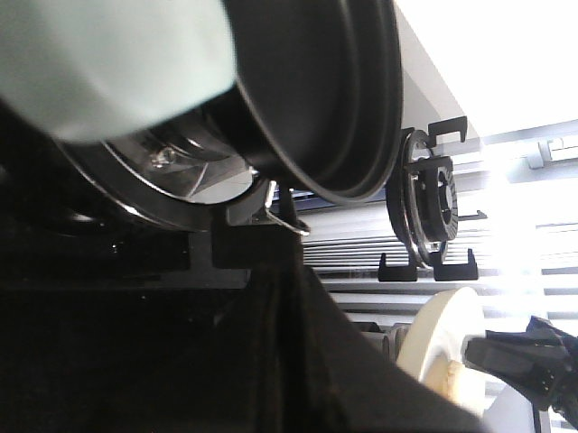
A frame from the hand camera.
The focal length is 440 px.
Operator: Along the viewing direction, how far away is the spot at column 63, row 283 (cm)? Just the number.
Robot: 16.4
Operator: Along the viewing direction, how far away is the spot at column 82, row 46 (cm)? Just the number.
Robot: 8.1
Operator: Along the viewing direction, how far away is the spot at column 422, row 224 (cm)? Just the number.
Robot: 57.7
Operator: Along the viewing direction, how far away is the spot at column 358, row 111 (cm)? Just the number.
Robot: 25.4
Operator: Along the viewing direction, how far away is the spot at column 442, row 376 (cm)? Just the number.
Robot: 35.3
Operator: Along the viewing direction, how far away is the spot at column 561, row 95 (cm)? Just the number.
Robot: 88.9
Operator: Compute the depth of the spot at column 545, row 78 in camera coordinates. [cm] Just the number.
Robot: 82.3
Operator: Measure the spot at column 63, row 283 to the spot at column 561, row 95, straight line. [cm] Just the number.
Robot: 98.5
